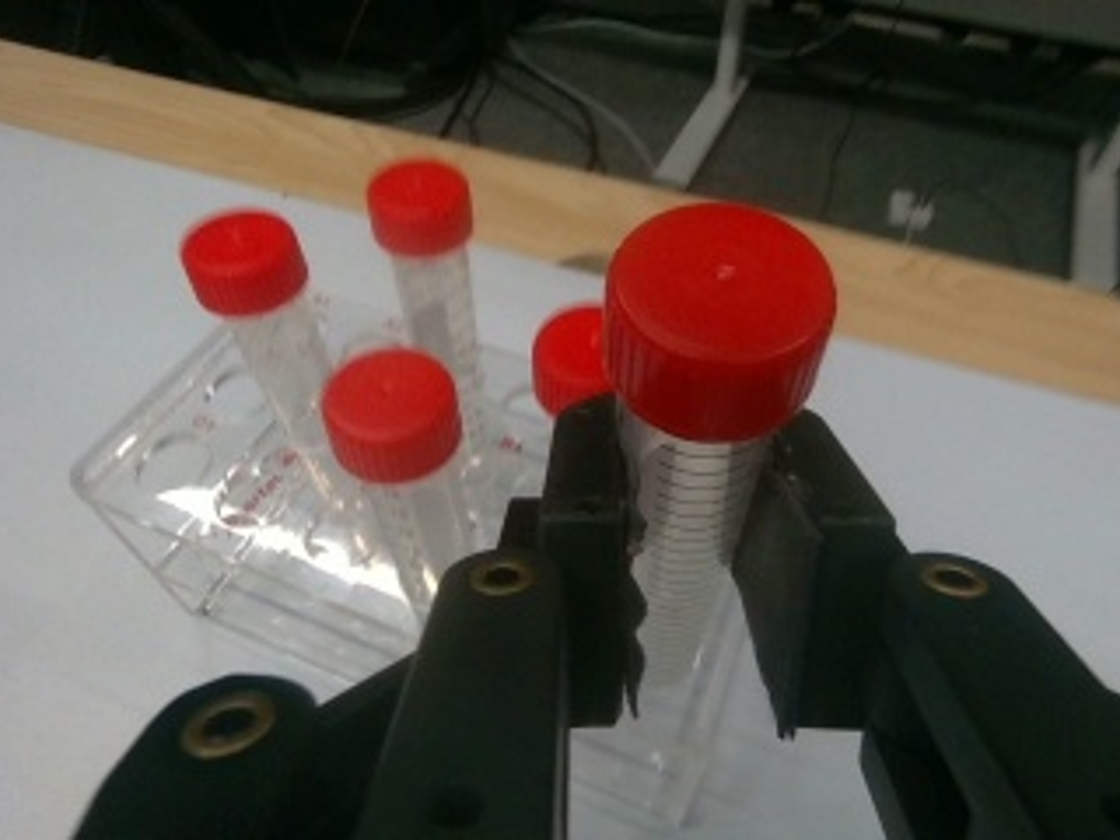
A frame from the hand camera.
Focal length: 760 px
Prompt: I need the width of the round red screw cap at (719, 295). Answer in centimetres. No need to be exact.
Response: 2 centimetres

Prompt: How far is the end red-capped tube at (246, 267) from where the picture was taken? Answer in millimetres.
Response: 139 millimetres

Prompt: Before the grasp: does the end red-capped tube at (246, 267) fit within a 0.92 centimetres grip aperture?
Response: nope

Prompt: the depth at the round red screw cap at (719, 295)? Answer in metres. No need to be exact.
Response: 0.07 metres

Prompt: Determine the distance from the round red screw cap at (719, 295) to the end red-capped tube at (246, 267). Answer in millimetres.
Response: 107 millimetres

